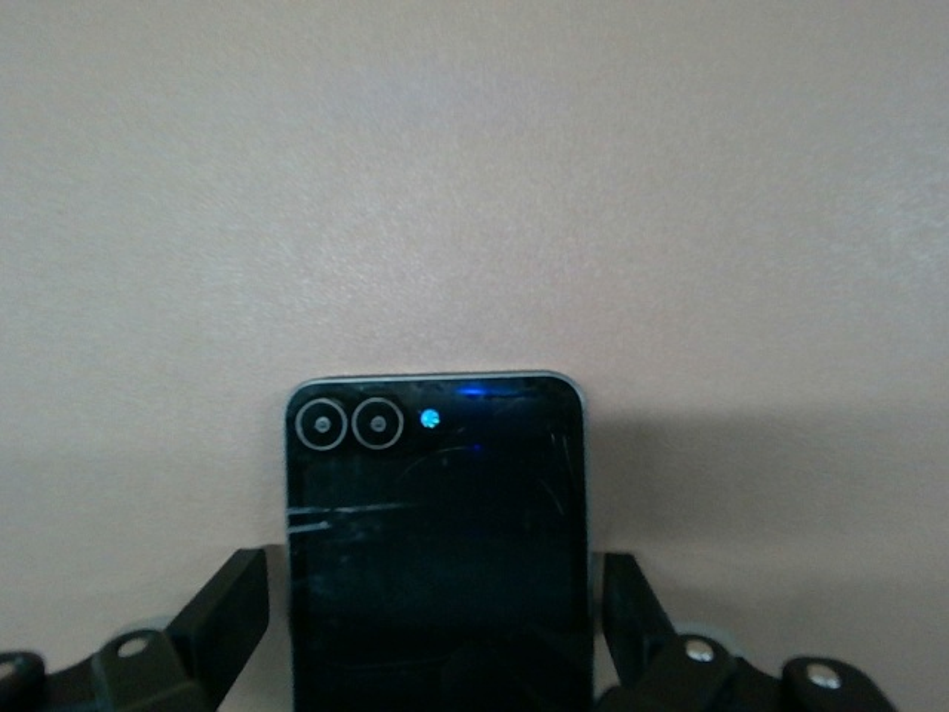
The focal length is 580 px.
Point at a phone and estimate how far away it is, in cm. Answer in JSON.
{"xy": [436, 488], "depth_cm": 13.4}
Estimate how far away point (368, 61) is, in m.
0.150
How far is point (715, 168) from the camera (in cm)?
14.7
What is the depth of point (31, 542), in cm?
15.2
